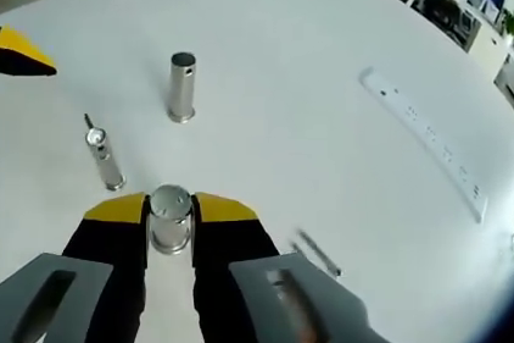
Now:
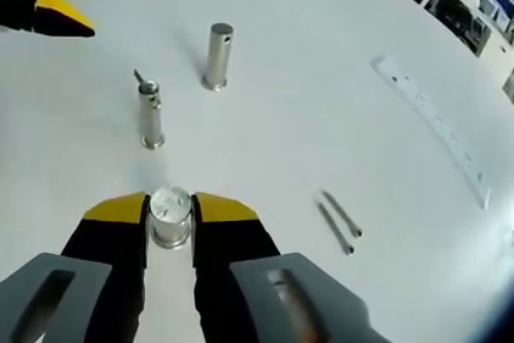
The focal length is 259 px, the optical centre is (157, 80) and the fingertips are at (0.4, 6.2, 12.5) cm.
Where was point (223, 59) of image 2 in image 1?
[187, 91]
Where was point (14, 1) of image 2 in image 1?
out of view
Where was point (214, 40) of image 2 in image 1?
[176, 73]
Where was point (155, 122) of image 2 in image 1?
[109, 169]
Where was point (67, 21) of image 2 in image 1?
[27, 61]
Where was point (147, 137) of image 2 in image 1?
[107, 180]
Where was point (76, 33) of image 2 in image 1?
[38, 72]
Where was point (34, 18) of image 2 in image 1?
out of view
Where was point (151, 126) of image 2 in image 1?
[107, 172]
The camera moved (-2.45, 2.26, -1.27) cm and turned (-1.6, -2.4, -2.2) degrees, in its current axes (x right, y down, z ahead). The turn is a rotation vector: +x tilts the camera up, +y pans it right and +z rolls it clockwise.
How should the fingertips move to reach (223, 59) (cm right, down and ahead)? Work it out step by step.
Same point in image 1: (187, 91)
Lens distortion: small
With the camera's turn undone = (187, 91) rotated by (1.6, 2.4, 2.2) degrees = (198, 85)
Parallax in y = 85 - 59 = 26 px
Pixels from centre = 85 - 80 = 5 px
Depth = (focal length * move down - pixels from centre * move ahead) / parallax = (259 * 2.26 - 5 * (-1.27)) / 26 = (585.34 - (-6.35)) / 26 = 591.69 / 26 = 22.8 cm
Right of the camera = (x - centre x) * depth / focal length = (223 - 157) * 22.8 / 259 = 5.8 cm
Down from the camera = (y - centre y) * depth / focal length = (59 - 80) * 22.8 / 259 = -1.8 cm
Offset = (right, down, depth) - fingertips = (5.8, -1.8, 22.8) - (0.4, 6.2, 12.5) = (5.4, -8.0, 10.3) cm
Between the fingers? no
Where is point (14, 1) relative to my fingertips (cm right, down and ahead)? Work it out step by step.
Same point in image 1: out of view, so can't triangulate
Depth: about 15.3 cm
Right of the camera: about -9.9 cm
Down from the camera: about -5.4 cm
Offset = (right, down, depth) - fingertips = (-9.9, -5.4, 15.3) - (0.4, 6.2, 12.5) = (-10.3, -11.6, 2.8) cm
Between the fingers? no
